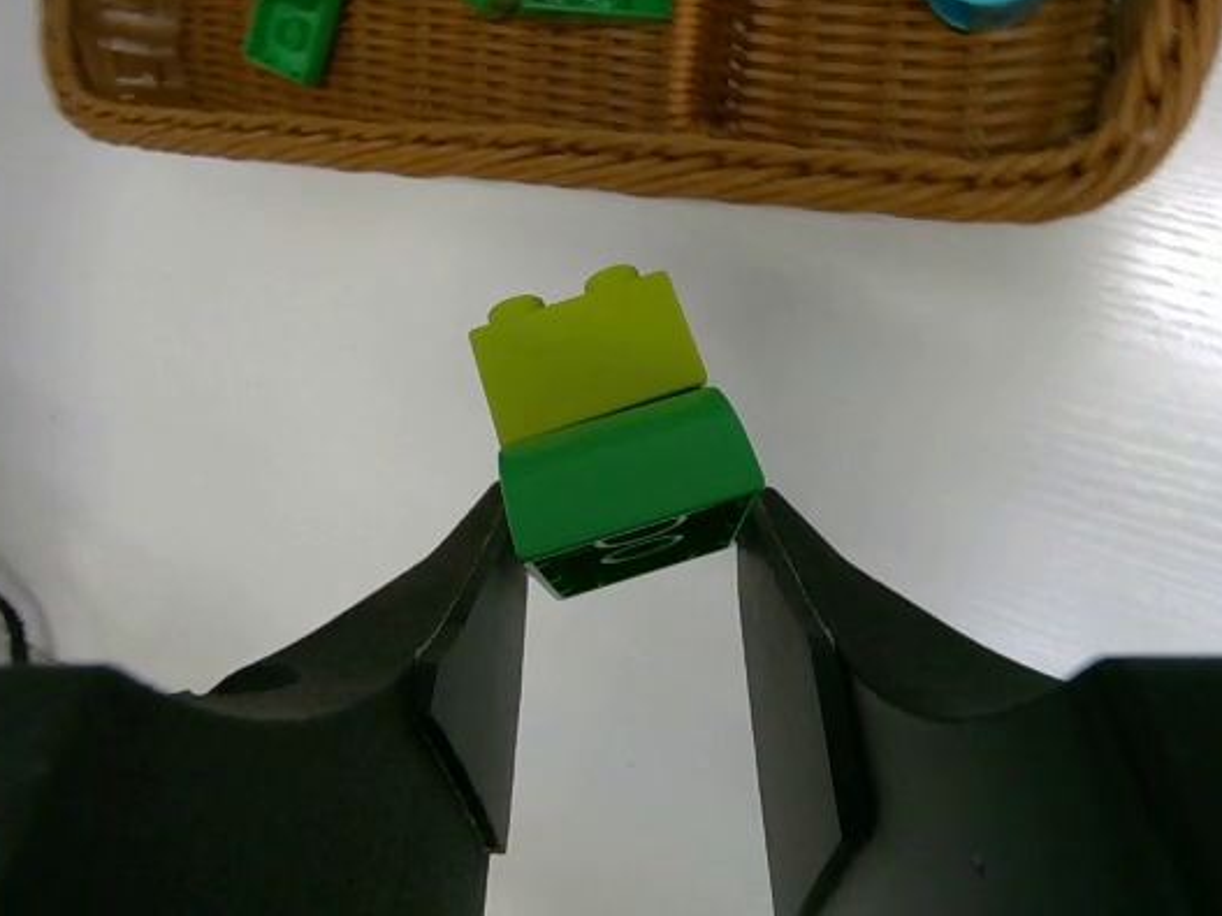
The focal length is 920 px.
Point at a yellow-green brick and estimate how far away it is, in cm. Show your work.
Position in the image: (613, 349)
Edge pixels: (482, 379), (684, 318)
Size in pixels = sqrt((684 - 482)^2 + (379 - 318)^2) = 211 px
Physical size: about 3.1 cm
Depth = focal length * physical size / size in pixels = 920 * 3.1 / 211 = 13.5 cm
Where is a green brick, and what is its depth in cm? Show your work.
Position in the image: (622, 497)
Edge pixels: (511, 529), (753, 456)
Size in pixels = sqrt((753 - 511)^2 + (529 - 456)^2) = 253 px
Physical size: about 3.2 cm
Depth = focal length * physical size / size in pixels = 920 * 3.2 / 253 = 11.6 cm
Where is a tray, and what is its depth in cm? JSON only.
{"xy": [803, 80], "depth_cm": 29.0}
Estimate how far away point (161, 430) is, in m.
0.440
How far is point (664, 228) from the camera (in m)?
0.320
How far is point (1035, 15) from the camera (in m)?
0.257
